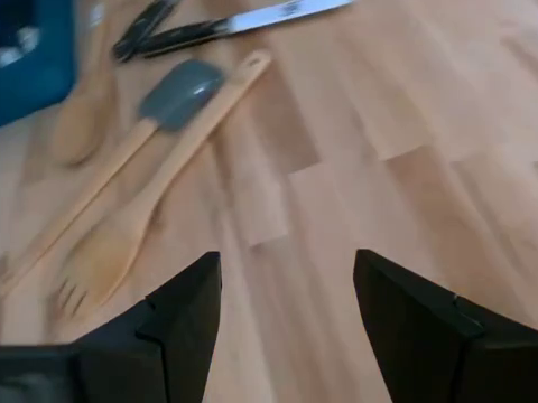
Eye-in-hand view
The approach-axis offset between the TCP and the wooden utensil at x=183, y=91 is 29 centimetres.
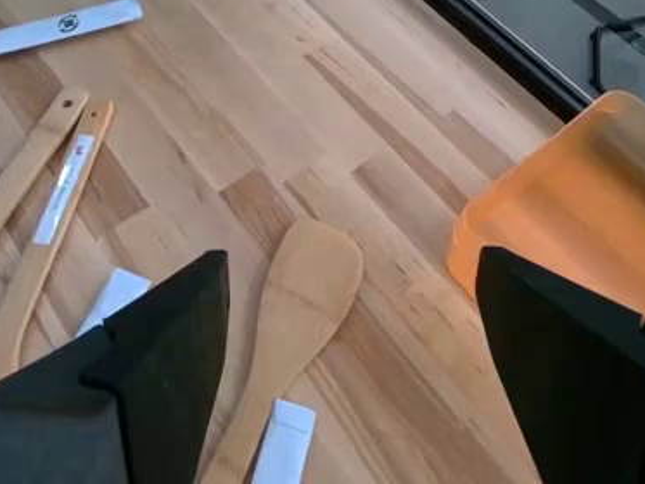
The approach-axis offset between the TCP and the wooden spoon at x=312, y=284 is 24 centimetres.
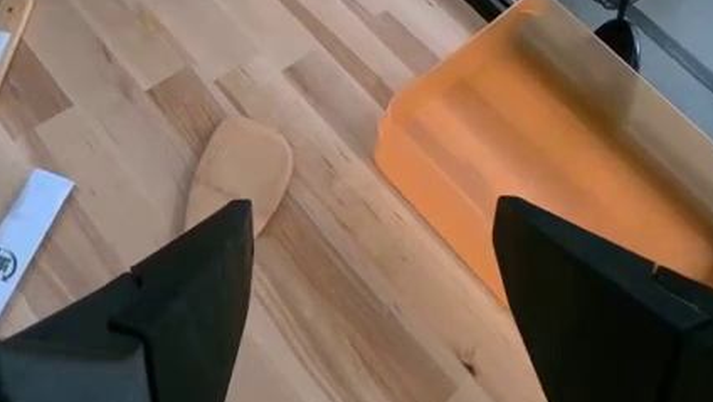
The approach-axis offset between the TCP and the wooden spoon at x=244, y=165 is 25 centimetres.
